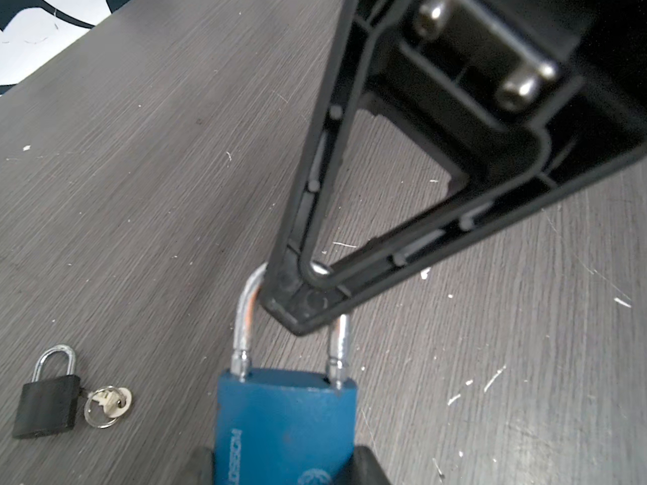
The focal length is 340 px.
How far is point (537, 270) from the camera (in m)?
0.23
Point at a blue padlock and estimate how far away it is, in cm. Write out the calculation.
Location: (287, 413)
Edges: (218, 392), (356, 400)
Size in pixels = sqrt((356 - 218)^2 + (400 - 392)^2) = 138 px
True size: about 3.7 cm
Distance from the camera = focal length * true size / size in pixels = 340 * 3.7 / 138 = 9.1 cm
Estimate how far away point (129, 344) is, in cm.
22.3
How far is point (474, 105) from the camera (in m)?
0.07
